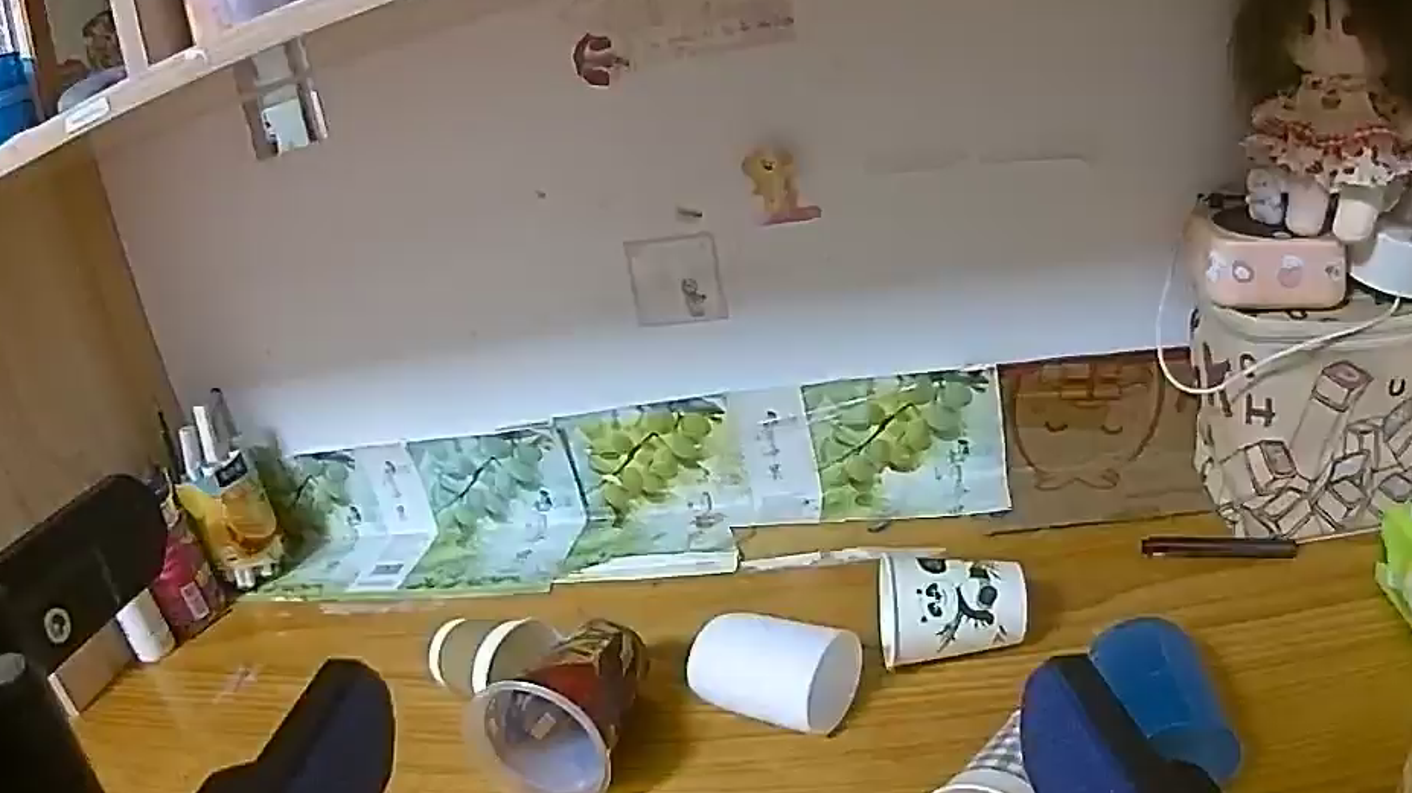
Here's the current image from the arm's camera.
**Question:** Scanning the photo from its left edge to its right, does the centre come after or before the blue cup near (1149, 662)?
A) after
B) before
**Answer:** B

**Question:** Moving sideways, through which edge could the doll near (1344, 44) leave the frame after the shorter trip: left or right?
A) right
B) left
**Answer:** A

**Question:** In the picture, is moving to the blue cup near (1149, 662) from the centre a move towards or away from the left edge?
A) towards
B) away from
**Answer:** B

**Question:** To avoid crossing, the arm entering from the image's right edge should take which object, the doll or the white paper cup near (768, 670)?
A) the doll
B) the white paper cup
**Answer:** A

